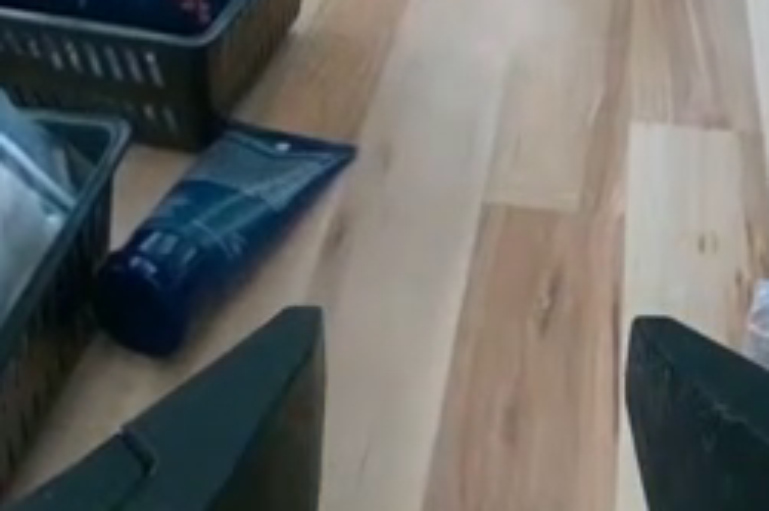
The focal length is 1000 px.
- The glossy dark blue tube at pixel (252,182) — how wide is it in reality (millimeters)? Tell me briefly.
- It measures about 33 mm.
